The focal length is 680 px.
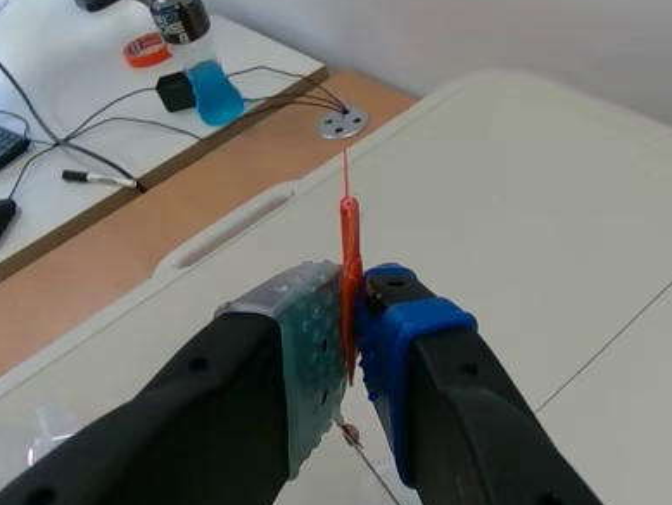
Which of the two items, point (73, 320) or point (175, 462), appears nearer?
point (175, 462)

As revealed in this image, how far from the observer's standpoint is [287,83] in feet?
3.51

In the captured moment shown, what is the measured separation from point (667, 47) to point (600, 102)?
142mm

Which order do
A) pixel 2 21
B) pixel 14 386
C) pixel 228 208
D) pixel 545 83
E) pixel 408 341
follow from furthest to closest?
pixel 2 21
pixel 228 208
pixel 545 83
pixel 14 386
pixel 408 341

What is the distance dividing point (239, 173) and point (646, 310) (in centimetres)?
67.7

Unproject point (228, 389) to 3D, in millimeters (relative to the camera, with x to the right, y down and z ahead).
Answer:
(-14, 18, 89)

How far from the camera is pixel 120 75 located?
1.24 metres

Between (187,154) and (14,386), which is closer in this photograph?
(14,386)

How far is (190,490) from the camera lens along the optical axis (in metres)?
0.08

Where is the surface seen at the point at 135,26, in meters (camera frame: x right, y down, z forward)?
(-0.384, -0.437, 1.377)

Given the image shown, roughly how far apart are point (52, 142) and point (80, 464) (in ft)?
3.77

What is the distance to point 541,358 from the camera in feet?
1.18

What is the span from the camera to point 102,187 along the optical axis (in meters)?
0.99

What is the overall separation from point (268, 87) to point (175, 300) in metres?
0.67

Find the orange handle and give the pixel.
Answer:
[351, 258]

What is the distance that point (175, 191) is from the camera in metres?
0.96

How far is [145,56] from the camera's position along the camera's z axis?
124.5 cm

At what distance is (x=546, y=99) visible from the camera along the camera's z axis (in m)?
0.52
